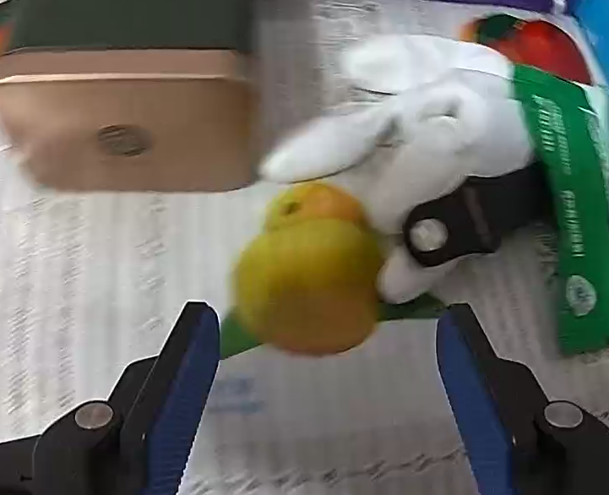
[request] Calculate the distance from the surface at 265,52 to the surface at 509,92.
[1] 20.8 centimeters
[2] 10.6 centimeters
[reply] [2]
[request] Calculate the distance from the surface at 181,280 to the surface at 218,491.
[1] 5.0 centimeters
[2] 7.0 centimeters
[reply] [2]
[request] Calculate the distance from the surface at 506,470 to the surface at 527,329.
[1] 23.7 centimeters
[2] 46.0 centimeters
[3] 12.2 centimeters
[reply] [3]
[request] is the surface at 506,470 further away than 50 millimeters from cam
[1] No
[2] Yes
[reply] [2]
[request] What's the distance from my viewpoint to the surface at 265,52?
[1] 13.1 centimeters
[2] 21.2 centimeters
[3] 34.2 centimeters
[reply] [2]
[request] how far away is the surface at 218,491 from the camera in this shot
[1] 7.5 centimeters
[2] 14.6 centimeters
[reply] [2]
